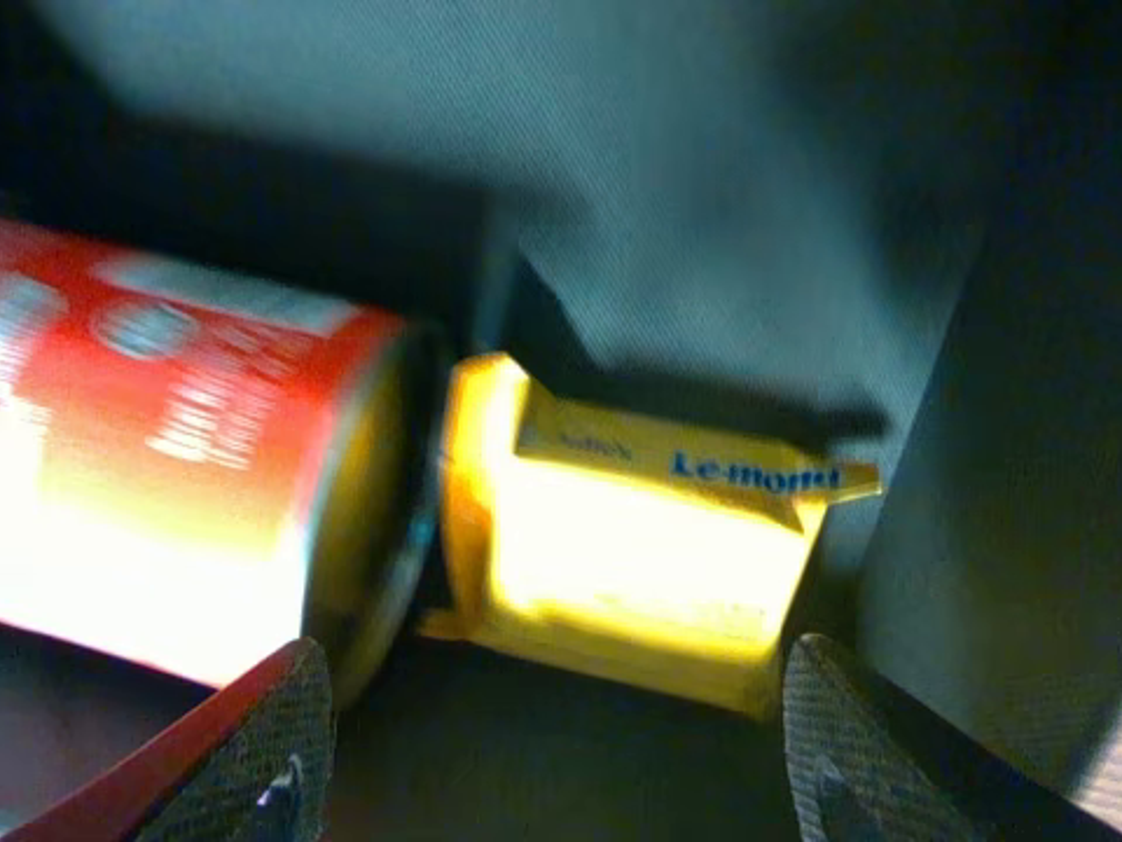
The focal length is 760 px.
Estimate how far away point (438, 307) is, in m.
0.15
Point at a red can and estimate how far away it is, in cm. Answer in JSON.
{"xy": [122, 433], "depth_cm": 10.5}
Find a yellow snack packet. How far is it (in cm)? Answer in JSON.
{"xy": [632, 522], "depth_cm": 13.3}
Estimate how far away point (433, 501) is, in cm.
15.0
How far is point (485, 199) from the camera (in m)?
0.14
